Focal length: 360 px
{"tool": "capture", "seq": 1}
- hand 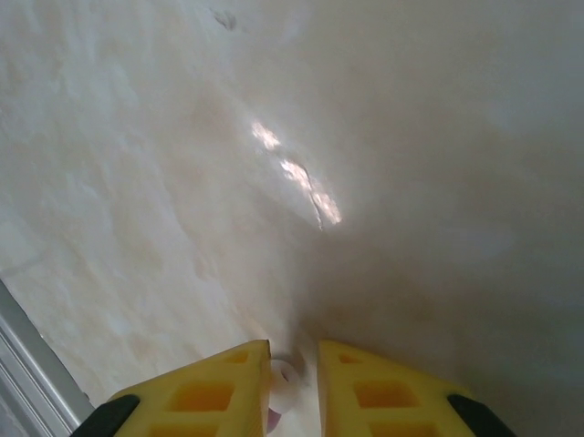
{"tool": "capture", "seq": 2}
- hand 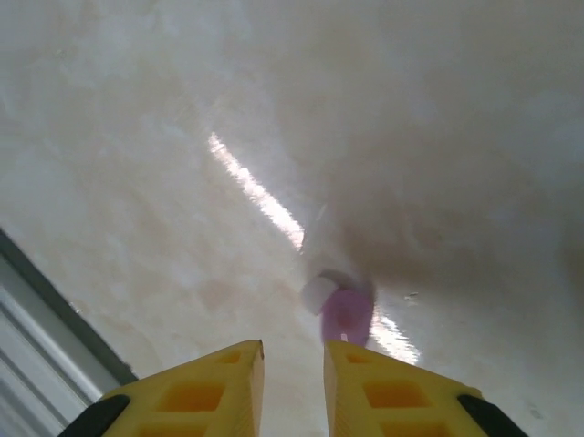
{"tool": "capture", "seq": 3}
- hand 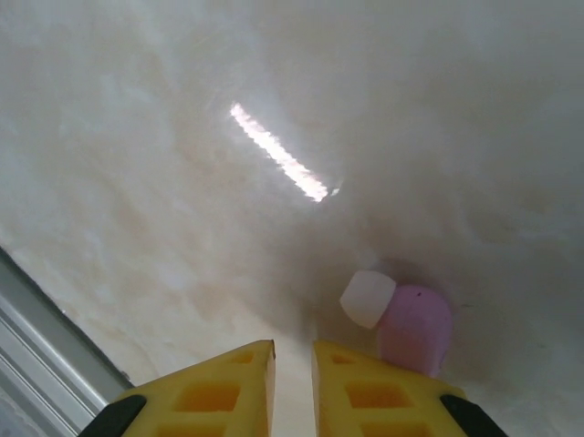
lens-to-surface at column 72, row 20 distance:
4 in
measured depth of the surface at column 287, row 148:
3 in
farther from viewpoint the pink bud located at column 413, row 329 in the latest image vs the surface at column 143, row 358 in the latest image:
the surface at column 143, row 358 in the latest image
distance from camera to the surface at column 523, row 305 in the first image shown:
3 in
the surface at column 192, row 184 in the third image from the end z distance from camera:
4 in
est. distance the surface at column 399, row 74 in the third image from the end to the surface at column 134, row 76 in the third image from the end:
3 in
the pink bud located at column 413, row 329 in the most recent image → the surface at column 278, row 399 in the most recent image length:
2 in
